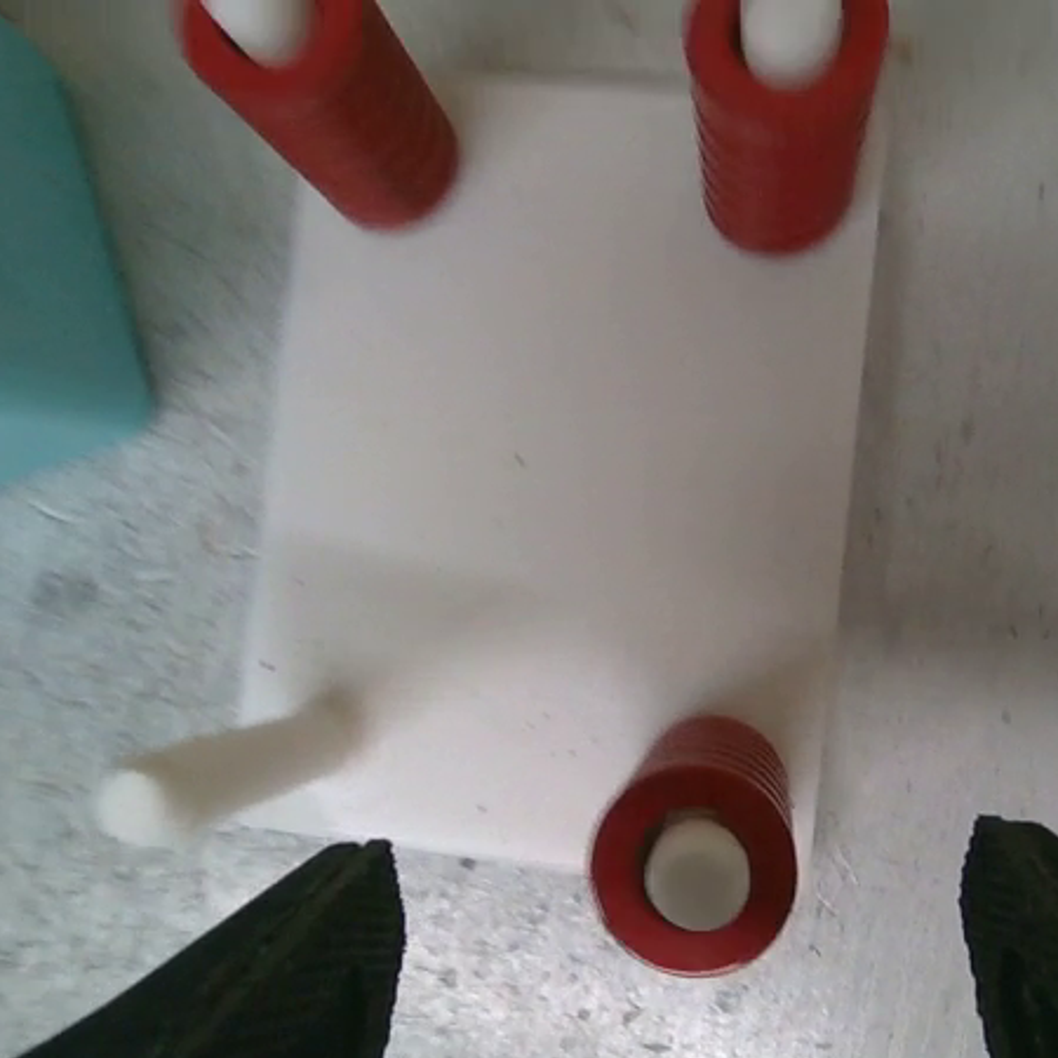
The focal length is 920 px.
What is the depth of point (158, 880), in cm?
20.3
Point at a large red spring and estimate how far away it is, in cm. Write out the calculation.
Location: (781, 151)
Edges: (699, 126), (864, 126)
Apparent size = 864 − 699 = 165 px
True size ≈ 2.6 cm
Distance from the camera = focal length × true size ÷ apparent size = 920 × 2.6 ÷ 165 = 14.5 cm
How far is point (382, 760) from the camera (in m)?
0.197
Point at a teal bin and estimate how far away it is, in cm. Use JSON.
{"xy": [29, 370], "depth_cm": 16.5}
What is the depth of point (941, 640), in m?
0.189
